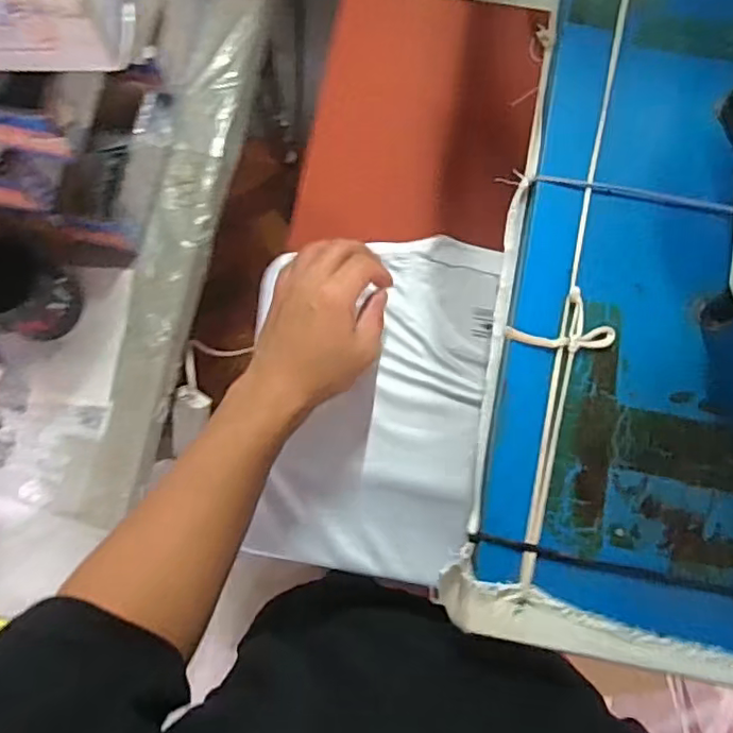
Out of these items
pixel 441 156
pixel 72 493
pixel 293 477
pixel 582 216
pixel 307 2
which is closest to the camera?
pixel 582 216

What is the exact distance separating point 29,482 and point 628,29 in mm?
674

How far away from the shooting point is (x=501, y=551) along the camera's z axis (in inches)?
15.01

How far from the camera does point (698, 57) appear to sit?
0.444 meters

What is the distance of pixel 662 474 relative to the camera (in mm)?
390

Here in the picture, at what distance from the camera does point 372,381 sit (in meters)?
0.522

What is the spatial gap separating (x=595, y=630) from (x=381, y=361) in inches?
10.09

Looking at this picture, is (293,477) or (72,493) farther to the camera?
(72,493)

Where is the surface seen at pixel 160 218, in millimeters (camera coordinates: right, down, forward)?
(-227, -164, 686)

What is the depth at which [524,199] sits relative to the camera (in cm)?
43.8

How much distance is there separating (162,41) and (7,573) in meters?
0.567

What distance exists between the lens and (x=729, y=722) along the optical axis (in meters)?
1.260

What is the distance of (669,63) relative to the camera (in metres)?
0.447

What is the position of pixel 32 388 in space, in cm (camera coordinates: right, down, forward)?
(-35.1, 2.3, 65.2)

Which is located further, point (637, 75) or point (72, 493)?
point (72, 493)

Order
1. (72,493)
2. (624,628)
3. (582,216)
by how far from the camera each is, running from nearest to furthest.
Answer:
1. (624,628)
2. (582,216)
3. (72,493)

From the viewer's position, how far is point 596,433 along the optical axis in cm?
39.5

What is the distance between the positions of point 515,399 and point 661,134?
0.737ft

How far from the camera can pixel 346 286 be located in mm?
436

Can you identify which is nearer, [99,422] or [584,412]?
[584,412]

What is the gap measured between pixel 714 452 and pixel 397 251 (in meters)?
0.288

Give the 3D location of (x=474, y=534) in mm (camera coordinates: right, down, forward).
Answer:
(67, 104, 385)

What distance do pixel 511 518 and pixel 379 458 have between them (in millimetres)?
154
